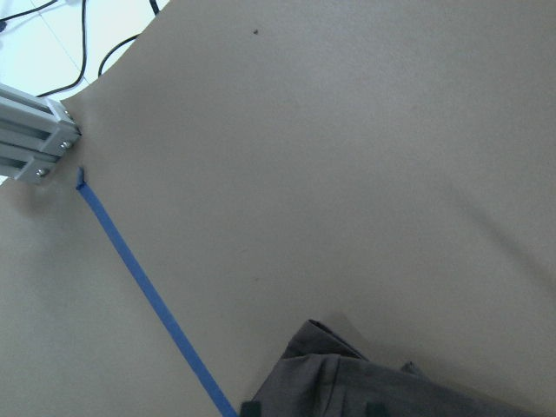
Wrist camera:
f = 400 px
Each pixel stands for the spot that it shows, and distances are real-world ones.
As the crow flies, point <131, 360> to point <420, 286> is twenty-one centimetres.
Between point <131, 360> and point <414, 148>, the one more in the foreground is point <414, 148>.
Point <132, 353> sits thirty centimetres from the camera.
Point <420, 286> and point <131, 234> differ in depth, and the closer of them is point <420, 286>.
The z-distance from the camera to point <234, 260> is twenty-eight centimetres.
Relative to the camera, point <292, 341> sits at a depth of twenty-five centimetres.
